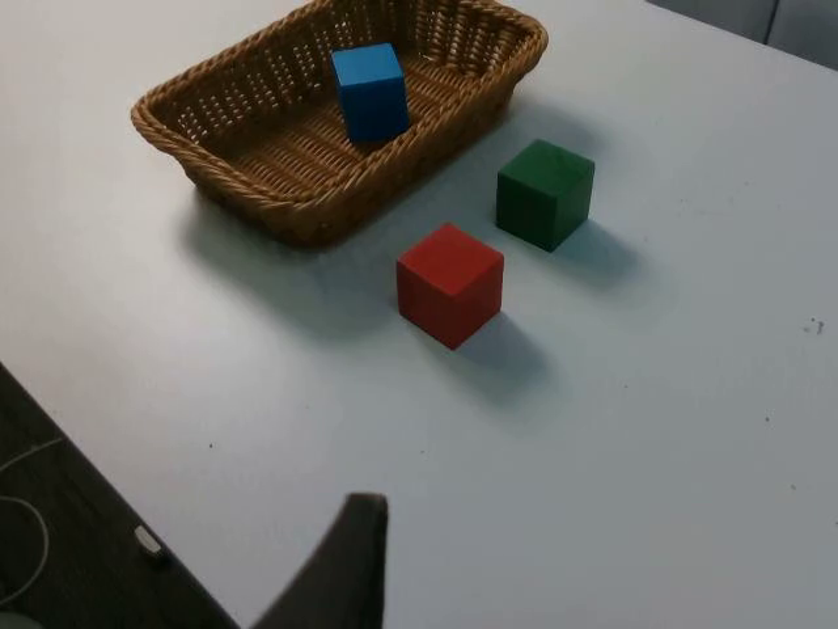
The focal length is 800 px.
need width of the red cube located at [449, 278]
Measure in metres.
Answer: I'd put it at 0.074 m.
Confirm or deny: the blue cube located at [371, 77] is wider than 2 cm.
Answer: yes
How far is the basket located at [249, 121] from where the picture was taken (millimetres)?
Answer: That's 668 mm.
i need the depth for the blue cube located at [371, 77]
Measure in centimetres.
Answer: I'd estimate 61.9 cm.
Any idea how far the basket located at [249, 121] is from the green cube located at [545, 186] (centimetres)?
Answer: Roughly 26.9 cm in a straight line.
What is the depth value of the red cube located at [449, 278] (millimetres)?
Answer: Close to 488 mm.
